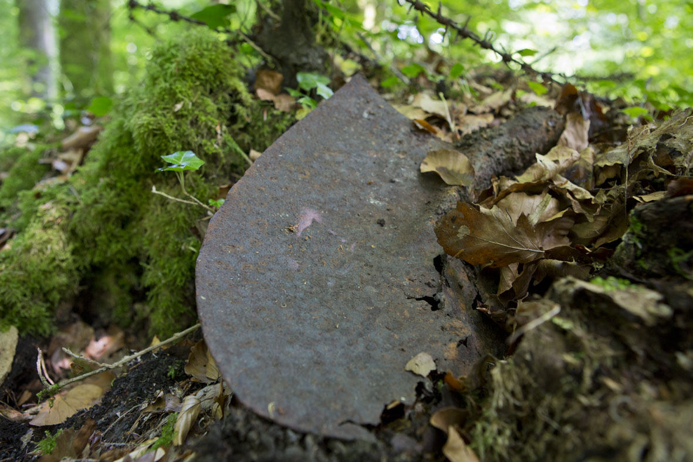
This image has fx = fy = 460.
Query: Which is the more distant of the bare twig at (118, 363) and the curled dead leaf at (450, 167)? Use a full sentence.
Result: Of the bare twig at (118, 363) and the curled dead leaf at (450, 167), the more distant from the viewpoint is the curled dead leaf.
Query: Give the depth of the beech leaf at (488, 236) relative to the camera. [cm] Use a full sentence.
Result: The beech leaf at (488, 236) appears at a camera distance of 31.1 cm.
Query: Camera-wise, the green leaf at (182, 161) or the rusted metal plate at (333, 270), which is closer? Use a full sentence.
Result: Between the green leaf at (182, 161) and the rusted metal plate at (333, 270), the one more in the foreground is the rusted metal plate.
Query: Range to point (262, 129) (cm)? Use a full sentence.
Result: As far as I can tell, point (262, 129) is 48.7 cm from the camera.
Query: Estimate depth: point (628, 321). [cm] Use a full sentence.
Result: The distance between the lens and point (628, 321) is 22.2 cm.
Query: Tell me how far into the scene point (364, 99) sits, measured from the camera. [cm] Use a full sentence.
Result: As far as I can tell, point (364, 99) is 44.2 cm from the camera.
